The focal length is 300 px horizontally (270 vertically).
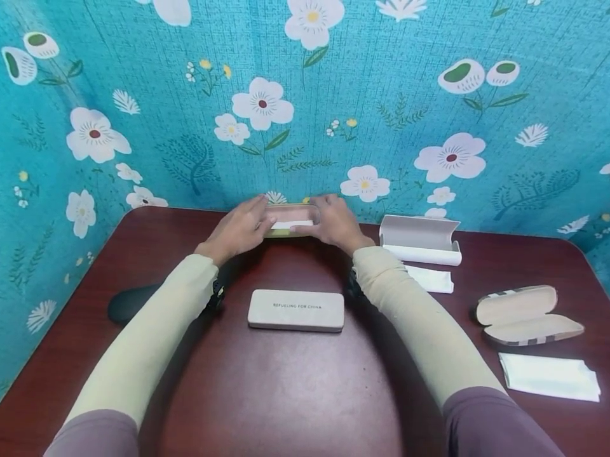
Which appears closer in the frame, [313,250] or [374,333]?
[374,333]

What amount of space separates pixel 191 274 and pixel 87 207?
0.309 meters

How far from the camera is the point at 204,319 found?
20.31 inches

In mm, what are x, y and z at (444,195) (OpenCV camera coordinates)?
(276, -71, 584)

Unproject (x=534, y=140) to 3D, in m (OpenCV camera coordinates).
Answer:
(0.346, -0.148, 0.443)

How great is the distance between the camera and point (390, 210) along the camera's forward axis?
24.71 inches

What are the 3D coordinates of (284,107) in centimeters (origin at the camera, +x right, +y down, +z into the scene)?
(-3.1, -20.6, 46.0)

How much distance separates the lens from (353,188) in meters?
0.593

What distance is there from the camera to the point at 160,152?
22.13 inches

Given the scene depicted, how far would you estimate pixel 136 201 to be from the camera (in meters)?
0.693

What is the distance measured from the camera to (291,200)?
2.108ft

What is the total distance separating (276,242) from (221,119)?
27.4cm

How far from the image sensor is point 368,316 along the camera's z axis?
53.7cm

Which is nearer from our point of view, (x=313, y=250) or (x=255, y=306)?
(x=255, y=306)

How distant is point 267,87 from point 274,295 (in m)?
0.363

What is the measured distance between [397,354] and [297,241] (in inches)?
11.62

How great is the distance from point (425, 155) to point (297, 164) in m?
0.226

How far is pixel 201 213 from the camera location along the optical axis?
73.4 cm

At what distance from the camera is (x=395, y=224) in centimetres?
63.8

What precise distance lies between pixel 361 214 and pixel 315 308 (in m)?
0.258

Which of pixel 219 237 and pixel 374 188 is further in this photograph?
pixel 374 188
